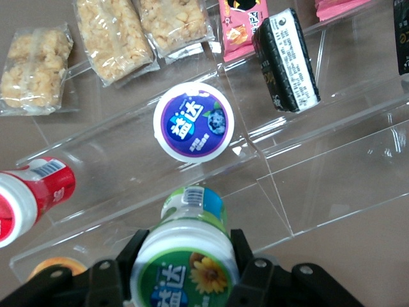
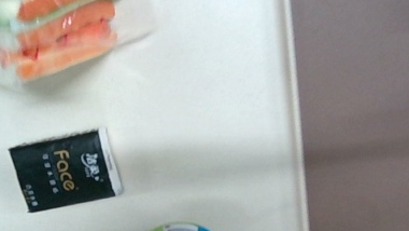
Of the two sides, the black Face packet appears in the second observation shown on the left.
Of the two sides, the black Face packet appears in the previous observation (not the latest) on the right.
